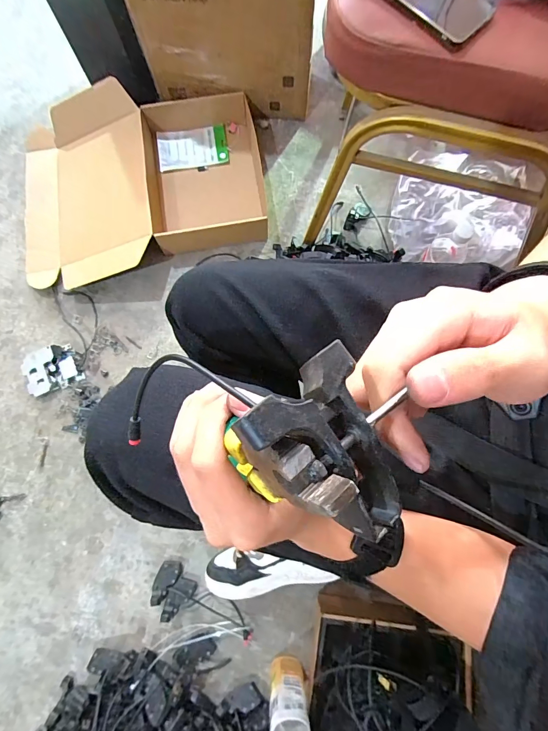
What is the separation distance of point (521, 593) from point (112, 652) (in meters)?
0.747

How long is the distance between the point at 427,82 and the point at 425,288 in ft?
0.931

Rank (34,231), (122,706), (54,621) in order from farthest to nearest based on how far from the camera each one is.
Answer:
(34,231)
(54,621)
(122,706)

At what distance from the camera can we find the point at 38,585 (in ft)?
2.379

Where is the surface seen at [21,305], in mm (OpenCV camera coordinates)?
(-596, -142, 847)

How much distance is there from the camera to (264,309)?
430 millimetres

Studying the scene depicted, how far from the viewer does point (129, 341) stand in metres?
0.829

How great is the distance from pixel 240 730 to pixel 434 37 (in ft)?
3.634

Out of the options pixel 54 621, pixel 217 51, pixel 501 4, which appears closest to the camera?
pixel 501 4

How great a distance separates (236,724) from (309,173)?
3.954 ft

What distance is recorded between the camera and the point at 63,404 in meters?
0.791

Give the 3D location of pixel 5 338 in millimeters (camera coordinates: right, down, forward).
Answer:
(-621, -61, 829)

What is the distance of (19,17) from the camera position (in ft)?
3.191

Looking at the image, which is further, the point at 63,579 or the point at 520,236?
the point at 520,236

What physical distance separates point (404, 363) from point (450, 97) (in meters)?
0.504

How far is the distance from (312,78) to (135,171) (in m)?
0.561

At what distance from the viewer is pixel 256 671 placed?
0.706 metres

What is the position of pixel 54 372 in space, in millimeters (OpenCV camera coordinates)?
(-488, 16, 795)

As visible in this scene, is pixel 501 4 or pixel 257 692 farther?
pixel 257 692

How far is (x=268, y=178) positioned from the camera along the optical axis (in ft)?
3.056

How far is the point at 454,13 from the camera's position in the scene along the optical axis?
0.464m

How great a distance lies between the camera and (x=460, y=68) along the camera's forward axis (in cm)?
43.2

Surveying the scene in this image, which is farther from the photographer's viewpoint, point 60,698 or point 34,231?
point 34,231
